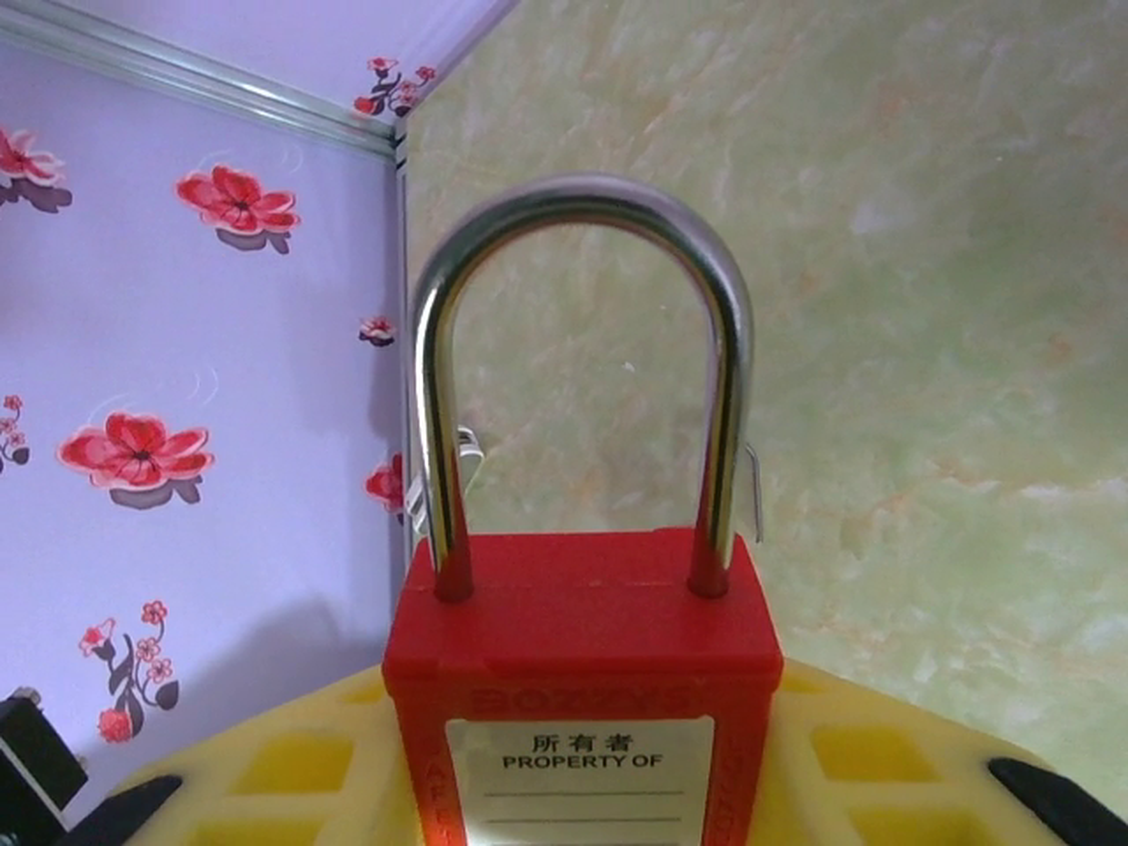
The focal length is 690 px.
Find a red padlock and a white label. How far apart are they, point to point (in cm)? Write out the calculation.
Red padlock: pixel (582, 695), depth ≈ 6.8 cm
White label: pixel (538, 783), depth ≈ 7.4 cm
Gap in the image plane ≈ 1.3 cm
Depth gap = 7.4 − 6.8 = 0.6 cm
Straight-line distance = √(gap in the image plane² + depth gap²) = √(1.3² + 0.6²) = 1.4 cm
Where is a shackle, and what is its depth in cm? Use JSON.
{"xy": [570, 198], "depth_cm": 6.1}
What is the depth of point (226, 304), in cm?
68.9
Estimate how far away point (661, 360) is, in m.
0.436
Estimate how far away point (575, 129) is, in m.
0.517
